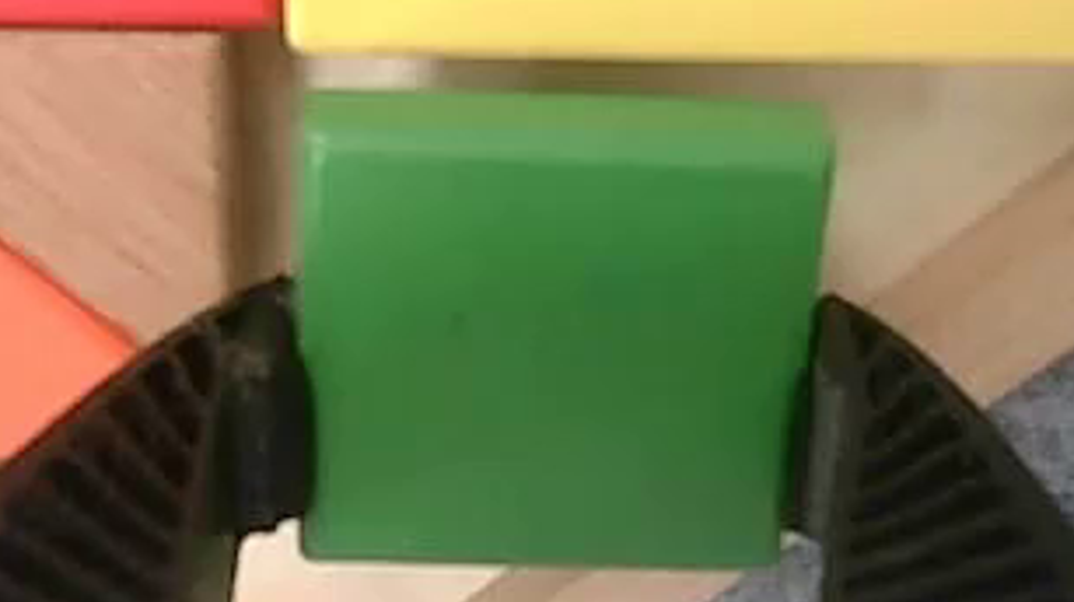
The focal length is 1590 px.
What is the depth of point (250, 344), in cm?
11.3
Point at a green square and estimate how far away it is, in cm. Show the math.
Position in the image: (554, 281)
Edges: (298, 324), (805, 335)
Apparent span = √((805 - 298)² + (335 - 324)²) = 507 px
Physical span ≈ 3.6 cm
Distance = focal length · physical span / apparent span = 1590 · 3.6 / 507 = 11.3 cm
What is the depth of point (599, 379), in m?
0.115
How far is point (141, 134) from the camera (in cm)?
12.3
